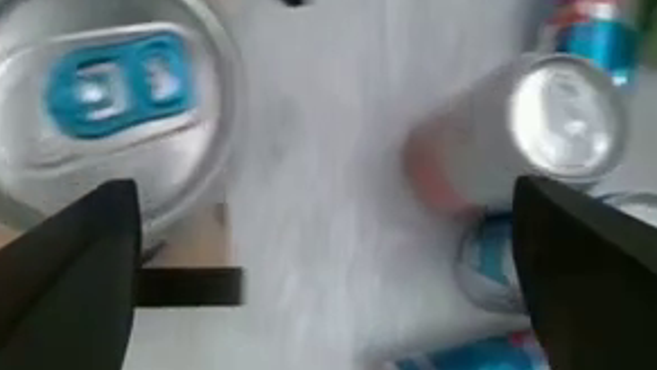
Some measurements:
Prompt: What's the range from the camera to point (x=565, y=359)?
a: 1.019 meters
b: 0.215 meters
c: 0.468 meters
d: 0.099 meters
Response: d

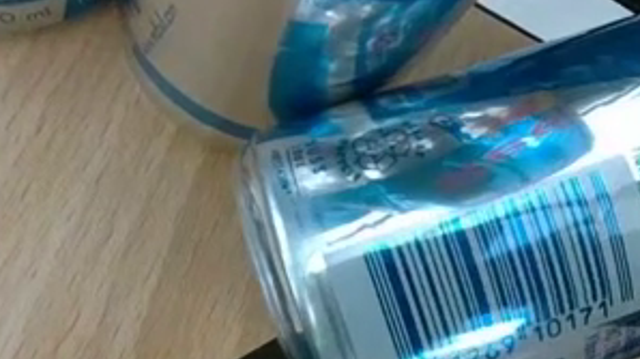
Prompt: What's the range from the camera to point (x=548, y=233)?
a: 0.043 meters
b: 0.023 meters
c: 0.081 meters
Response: c

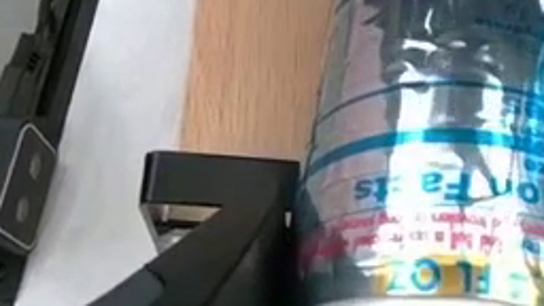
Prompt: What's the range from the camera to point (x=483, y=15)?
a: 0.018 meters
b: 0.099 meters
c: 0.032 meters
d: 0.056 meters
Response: b

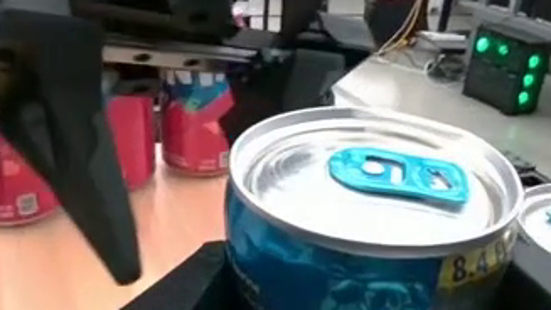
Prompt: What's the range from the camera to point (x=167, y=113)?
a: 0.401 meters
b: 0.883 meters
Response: a

